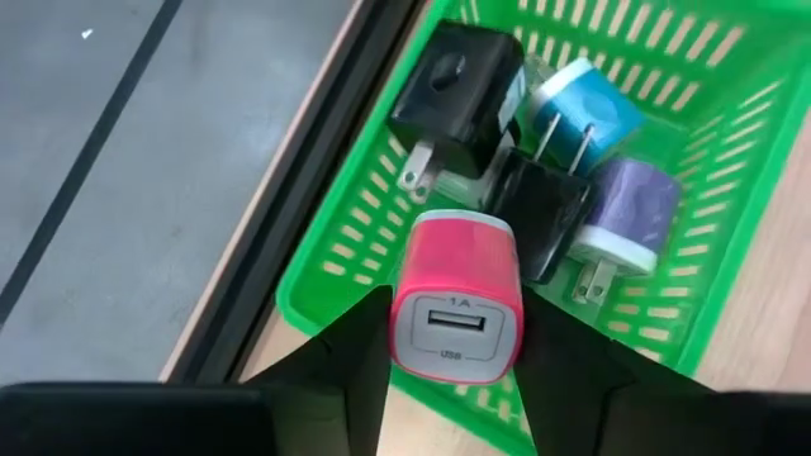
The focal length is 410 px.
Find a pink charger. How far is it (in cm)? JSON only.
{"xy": [458, 309], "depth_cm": 8.7}
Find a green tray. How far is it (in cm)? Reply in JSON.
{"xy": [705, 57], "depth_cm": 13.9}
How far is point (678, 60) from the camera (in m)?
0.14
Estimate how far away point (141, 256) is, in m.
1.21
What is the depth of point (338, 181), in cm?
13.1
